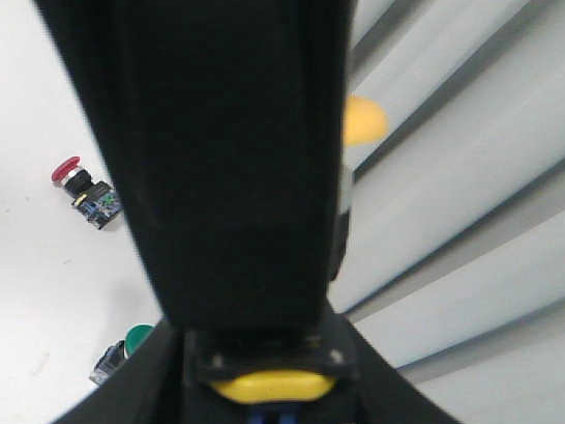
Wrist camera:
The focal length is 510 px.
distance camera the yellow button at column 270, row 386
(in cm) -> Looks like 8.5cm.
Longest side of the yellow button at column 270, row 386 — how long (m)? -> close to 0.020m
